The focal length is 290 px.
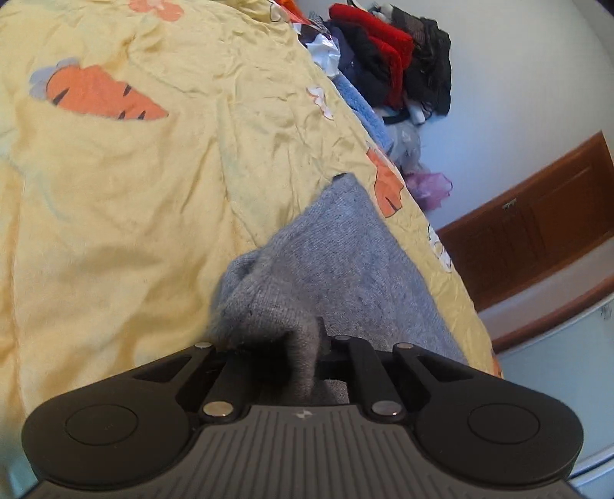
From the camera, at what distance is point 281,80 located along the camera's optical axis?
1.011ft

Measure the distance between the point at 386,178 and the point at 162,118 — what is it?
36.6cm

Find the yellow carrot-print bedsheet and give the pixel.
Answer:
(134, 191)

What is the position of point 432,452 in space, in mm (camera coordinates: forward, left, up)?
(42, -26, -39)

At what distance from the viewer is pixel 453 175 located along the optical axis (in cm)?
194.0

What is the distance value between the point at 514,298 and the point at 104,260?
2.792 m

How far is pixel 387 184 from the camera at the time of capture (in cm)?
42.0

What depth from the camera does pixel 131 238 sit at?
0.110m

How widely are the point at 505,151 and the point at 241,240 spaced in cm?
231.6

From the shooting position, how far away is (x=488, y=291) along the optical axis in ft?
7.153

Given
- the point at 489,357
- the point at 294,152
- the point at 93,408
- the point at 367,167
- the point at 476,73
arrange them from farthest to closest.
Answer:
the point at 476,73 → the point at 489,357 → the point at 367,167 → the point at 294,152 → the point at 93,408

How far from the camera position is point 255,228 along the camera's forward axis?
0.176 m

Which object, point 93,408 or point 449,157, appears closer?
point 93,408

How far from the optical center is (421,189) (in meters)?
1.784

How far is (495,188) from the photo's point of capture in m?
1.839

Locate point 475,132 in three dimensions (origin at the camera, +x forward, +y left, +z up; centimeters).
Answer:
(172.1, -128.9, 91.7)

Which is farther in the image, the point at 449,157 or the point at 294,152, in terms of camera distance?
the point at 449,157

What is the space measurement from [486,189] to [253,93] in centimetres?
223.3
